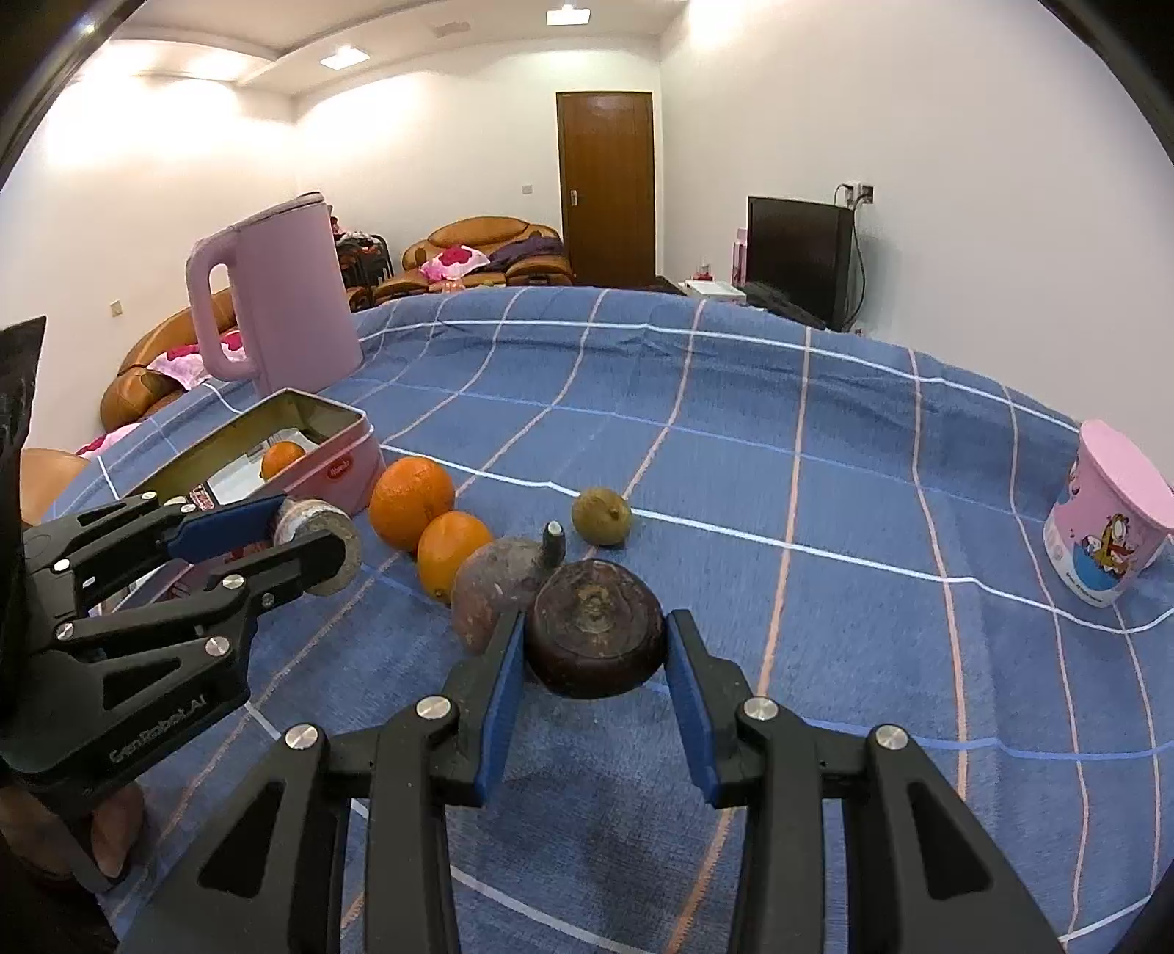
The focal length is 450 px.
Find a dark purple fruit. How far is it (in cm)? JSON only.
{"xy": [593, 624], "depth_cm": 11.0}
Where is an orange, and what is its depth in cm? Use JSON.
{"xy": [413, 492], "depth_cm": 19.3}
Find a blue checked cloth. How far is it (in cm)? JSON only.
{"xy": [841, 505], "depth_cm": 22.8}
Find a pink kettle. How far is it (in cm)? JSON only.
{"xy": [295, 323], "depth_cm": 36.6}
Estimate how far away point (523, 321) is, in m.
0.381
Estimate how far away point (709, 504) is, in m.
0.234
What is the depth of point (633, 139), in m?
3.143
